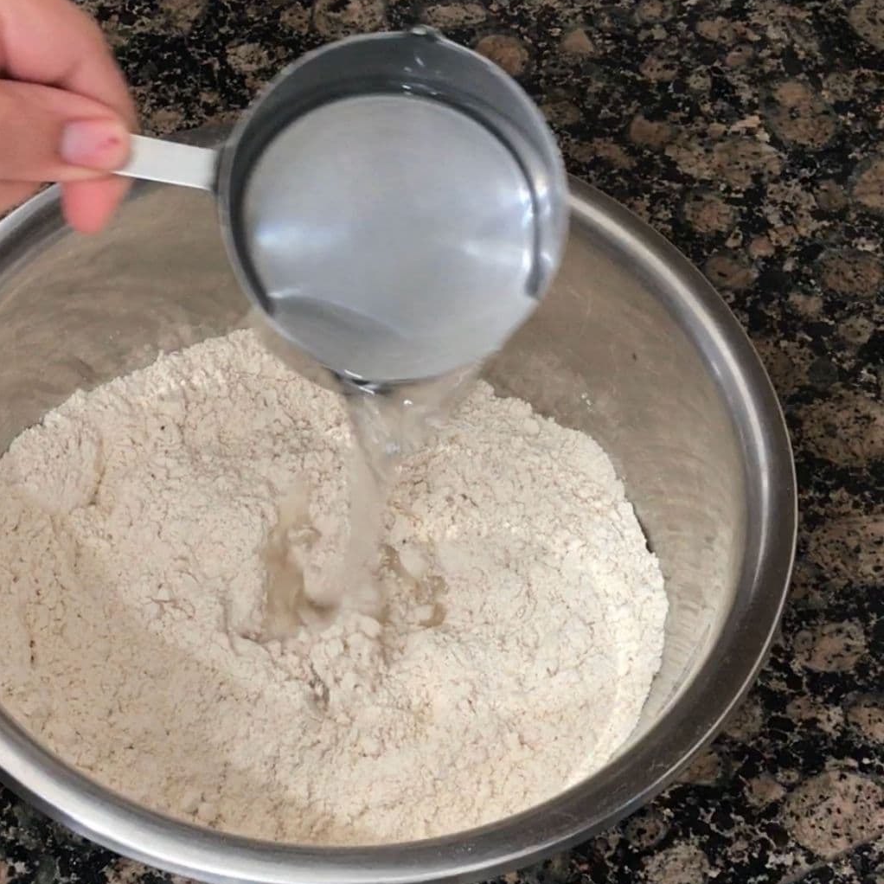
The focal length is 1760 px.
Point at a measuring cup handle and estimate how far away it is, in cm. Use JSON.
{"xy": [171, 163], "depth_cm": 39.0}
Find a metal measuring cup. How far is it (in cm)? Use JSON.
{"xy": [385, 205], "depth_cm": 41.1}
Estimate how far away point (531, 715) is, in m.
0.46
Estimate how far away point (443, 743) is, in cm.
45.4
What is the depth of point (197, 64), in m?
0.54
